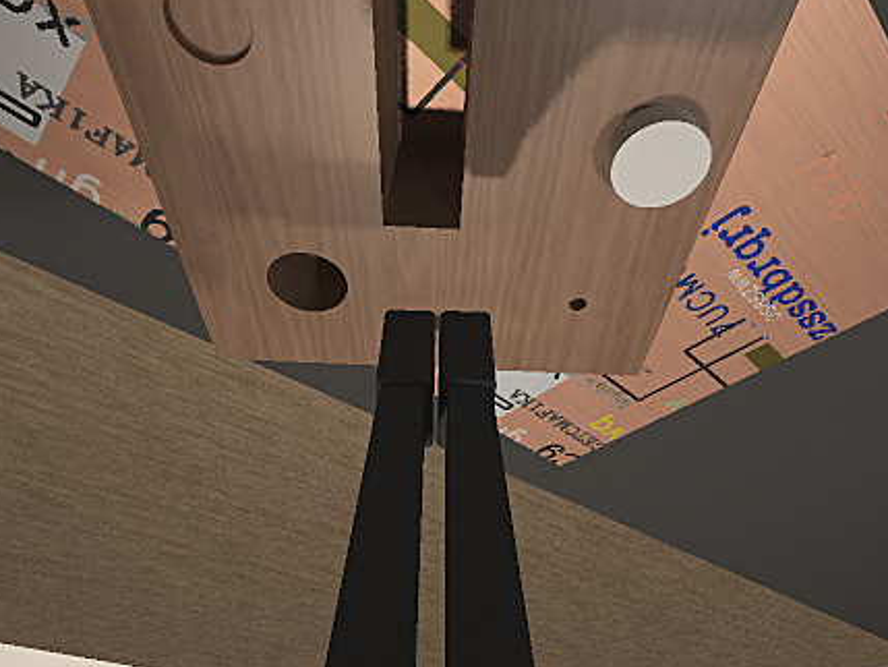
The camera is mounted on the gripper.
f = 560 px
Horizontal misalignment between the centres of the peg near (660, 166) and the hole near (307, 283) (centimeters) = 10
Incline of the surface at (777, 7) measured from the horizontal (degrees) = 0
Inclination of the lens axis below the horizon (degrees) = 43
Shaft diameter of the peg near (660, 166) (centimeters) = 2
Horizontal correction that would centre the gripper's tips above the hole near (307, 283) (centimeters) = 5
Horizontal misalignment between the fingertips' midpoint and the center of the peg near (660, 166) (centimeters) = 5
